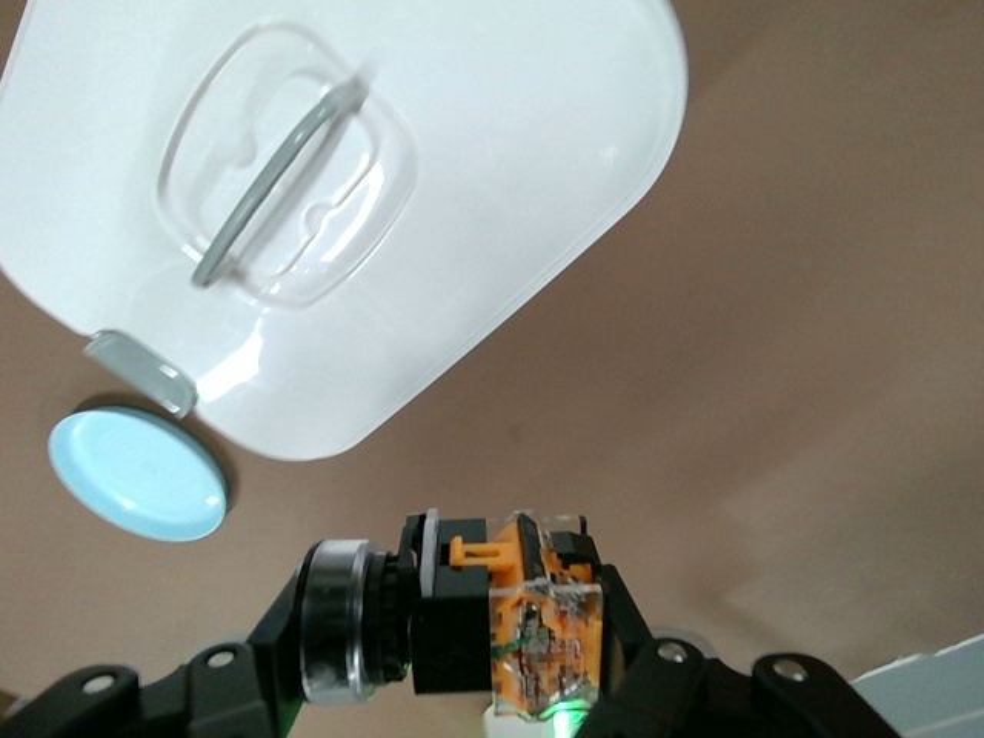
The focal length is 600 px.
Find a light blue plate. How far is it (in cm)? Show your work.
Pixel: (131, 465)
Edges: (53, 429), (224, 514)
Span in pixels = √((224 - 53)² + (514 - 429)²) = 191 px
True span ≈ 19.0 cm
Distance from the camera = focal length × true span / span in pixels = 600 × 19.0 / 191 = 59.7 cm
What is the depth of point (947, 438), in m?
0.479
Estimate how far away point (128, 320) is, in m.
0.330
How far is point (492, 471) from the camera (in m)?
0.569
